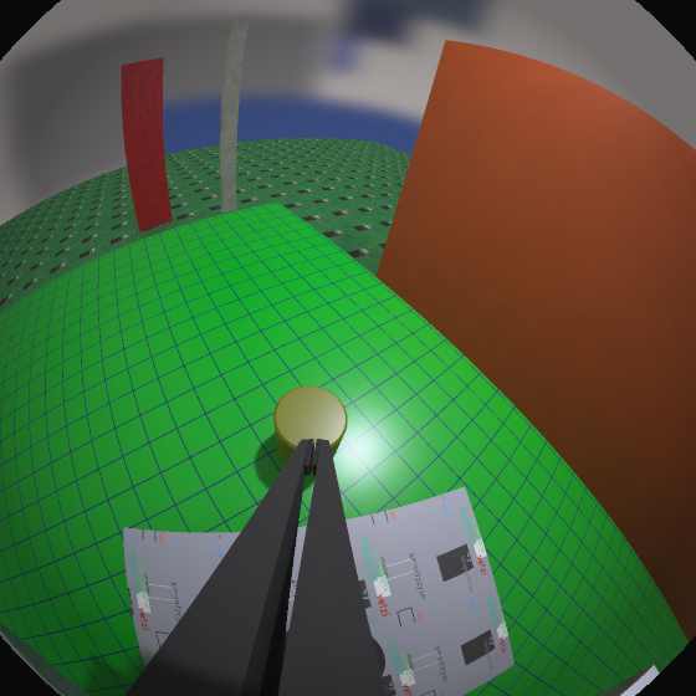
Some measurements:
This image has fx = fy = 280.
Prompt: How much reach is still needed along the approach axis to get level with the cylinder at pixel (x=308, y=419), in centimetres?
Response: 2.5

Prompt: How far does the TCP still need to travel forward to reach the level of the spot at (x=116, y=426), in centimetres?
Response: 2.9

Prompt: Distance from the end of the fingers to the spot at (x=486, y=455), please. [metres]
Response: 0.136

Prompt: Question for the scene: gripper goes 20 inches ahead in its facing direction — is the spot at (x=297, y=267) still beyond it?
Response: no

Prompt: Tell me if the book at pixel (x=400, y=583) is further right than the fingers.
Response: yes

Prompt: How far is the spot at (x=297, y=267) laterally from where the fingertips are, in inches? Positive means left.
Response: 1.4

